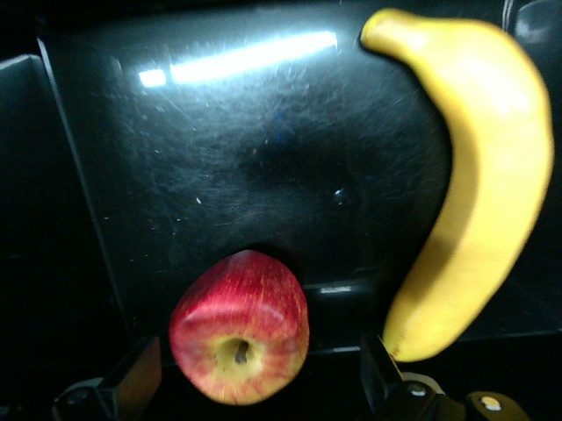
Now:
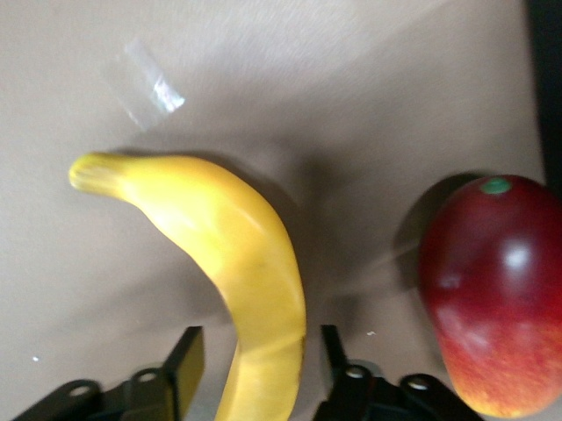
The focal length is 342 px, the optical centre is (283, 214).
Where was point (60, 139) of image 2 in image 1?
out of view
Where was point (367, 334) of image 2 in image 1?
out of view
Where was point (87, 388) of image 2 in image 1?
on the gripper
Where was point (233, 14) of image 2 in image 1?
out of view
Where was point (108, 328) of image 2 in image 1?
out of view
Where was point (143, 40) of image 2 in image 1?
out of view
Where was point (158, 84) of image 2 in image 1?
out of view
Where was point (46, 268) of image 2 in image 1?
out of view
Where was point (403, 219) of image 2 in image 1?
out of view
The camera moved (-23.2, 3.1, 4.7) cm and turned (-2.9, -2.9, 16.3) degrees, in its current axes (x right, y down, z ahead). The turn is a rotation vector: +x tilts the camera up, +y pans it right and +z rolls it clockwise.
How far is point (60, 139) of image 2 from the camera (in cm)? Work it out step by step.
In image 1: out of view, so can't triangulate
Depth ≈ 14.5 cm
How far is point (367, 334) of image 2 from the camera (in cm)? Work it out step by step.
In image 1: out of view, so can't triangulate
Depth ≈ 18.8 cm
